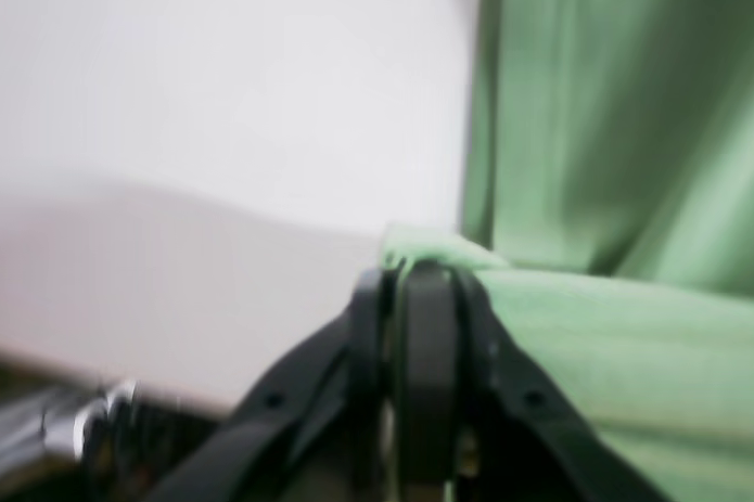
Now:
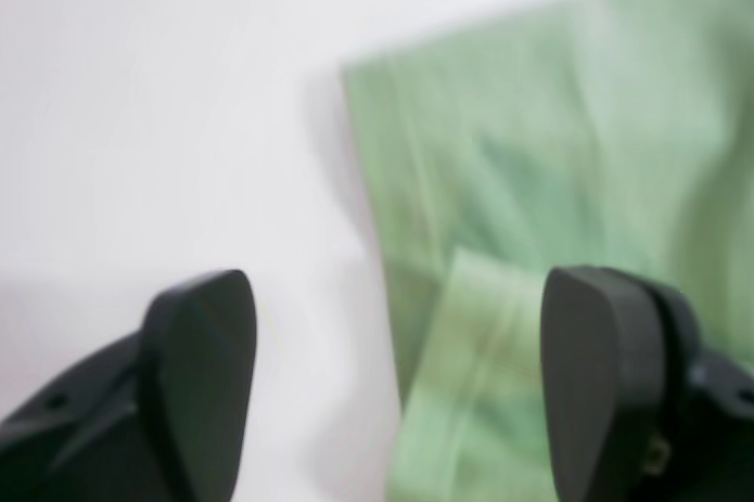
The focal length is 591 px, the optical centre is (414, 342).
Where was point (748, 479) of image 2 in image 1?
on the gripper
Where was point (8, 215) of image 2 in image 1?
out of view
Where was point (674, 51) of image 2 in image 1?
out of view
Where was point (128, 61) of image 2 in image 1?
out of view
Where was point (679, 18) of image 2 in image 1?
out of view
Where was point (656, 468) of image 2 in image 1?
on the gripper
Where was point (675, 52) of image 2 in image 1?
out of view
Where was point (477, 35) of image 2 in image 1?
out of view
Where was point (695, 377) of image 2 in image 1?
on the gripper
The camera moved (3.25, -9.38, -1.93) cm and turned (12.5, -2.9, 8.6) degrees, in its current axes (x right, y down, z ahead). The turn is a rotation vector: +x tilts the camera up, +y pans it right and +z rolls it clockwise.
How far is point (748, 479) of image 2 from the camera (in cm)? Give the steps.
In image 1: it moves with the camera, so can't triangulate
Estimated depth ≈ 7.2 cm
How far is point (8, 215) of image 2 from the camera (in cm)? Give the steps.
In image 1: out of view, so can't triangulate
Estimated depth ≈ 25.6 cm
